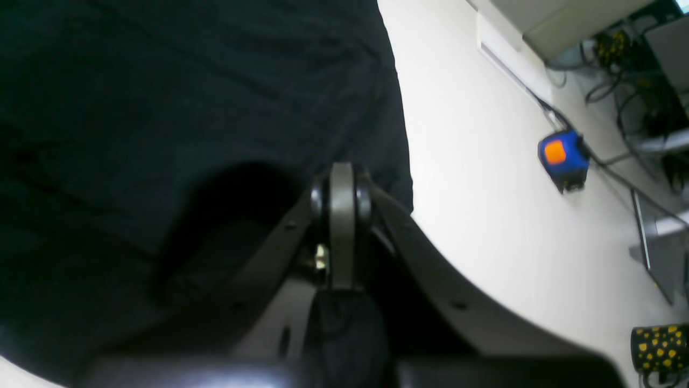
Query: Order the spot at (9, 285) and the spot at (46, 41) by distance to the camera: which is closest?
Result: That would be the spot at (9, 285).
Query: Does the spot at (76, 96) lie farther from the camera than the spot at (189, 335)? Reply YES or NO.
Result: YES
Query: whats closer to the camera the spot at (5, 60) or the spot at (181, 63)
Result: Closer: the spot at (5, 60)
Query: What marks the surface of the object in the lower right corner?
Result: small yellow dots
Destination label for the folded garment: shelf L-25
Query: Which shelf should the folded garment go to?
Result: shelf L-25
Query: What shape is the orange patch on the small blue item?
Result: It is roughly square.
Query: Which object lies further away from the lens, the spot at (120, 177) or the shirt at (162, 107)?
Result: The shirt at (162, 107) lies farther out.
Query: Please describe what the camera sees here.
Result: A large piece of dark fabric is spread over a white surface, with a dark gripper reaching in from the bottom. Cables, a small blue and orange item and some other equipment sit along the right side.
